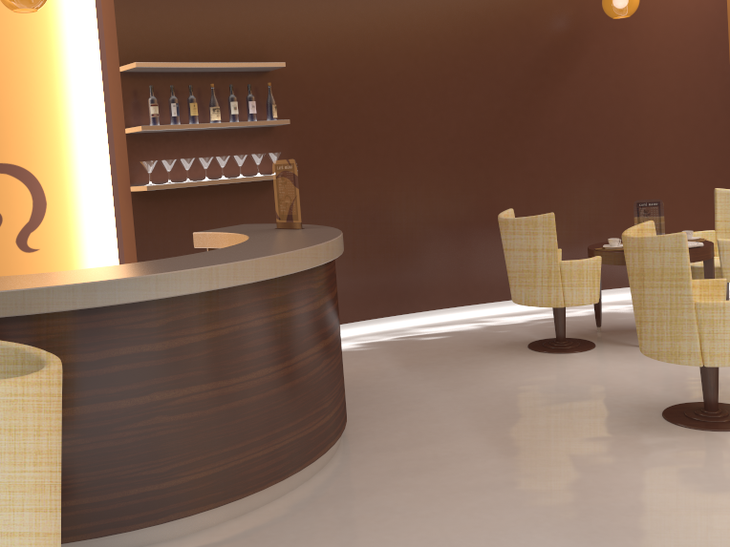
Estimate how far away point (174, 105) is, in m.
6.19
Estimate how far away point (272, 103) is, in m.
6.64
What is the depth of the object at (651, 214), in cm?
634.2
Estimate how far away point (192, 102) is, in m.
6.29
